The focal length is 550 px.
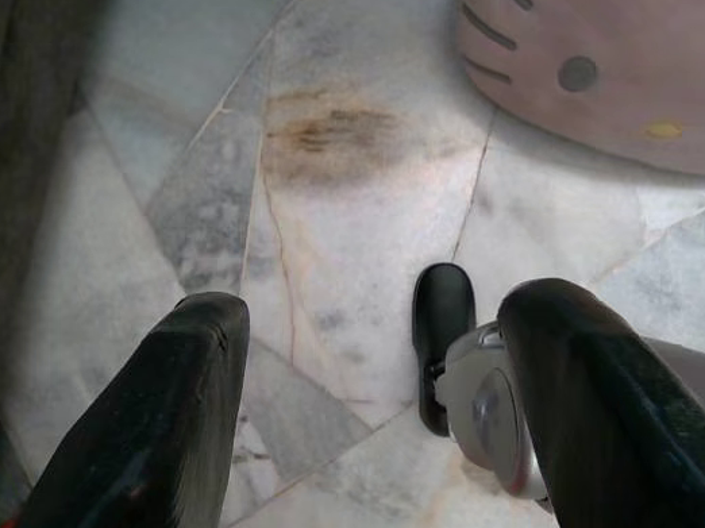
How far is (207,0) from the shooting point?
2.126 ft

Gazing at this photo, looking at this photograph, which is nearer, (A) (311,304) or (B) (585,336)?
(B) (585,336)

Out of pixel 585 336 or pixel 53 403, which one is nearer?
pixel 585 336

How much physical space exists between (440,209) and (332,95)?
0.597 ft

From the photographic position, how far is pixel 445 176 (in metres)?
0.63

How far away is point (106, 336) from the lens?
2.120 feet

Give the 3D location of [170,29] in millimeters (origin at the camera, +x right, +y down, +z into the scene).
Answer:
(-216, -278, 650)

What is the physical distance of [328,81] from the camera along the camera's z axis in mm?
638

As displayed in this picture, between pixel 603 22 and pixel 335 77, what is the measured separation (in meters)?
0.30

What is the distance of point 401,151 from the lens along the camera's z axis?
2.072 feet

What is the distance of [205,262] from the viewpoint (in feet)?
2.10

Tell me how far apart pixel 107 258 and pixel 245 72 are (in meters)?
0.28

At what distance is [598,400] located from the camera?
0.223 feet

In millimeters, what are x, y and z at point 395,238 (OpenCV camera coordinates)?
(48, -29, 630)

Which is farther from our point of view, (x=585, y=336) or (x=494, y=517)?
(x=494, y=517)

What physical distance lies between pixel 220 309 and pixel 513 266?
0.57 metres

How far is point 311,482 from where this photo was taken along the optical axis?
0.63 meters

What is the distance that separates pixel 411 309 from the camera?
0.63m

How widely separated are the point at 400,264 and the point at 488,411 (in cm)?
37.0

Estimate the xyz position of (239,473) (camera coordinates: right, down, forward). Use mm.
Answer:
(-133, 246, 632)

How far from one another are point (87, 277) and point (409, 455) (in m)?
0.44
